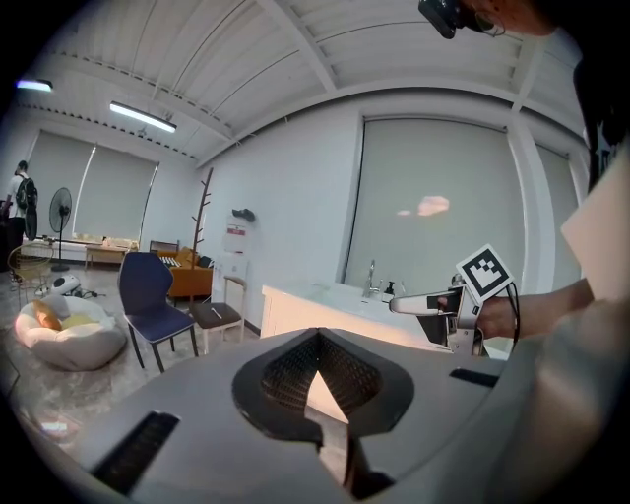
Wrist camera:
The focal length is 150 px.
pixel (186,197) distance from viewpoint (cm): 299.9
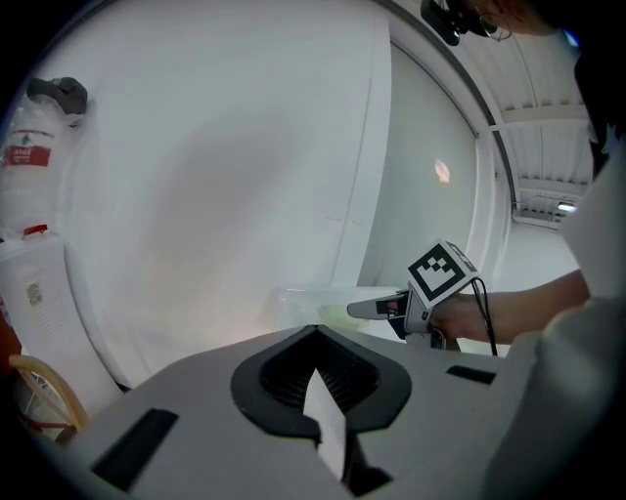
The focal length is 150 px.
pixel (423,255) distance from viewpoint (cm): 16.5
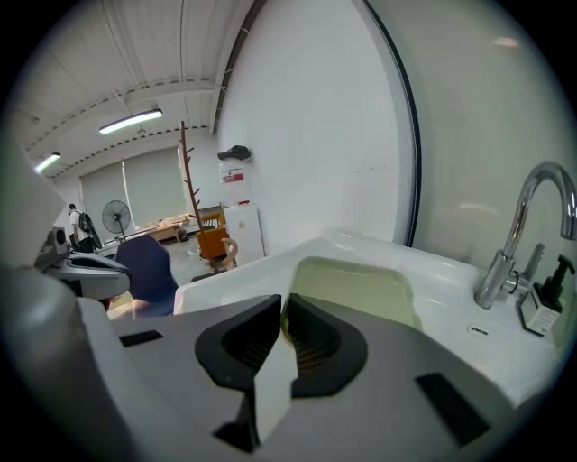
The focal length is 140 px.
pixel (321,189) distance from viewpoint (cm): 51.7
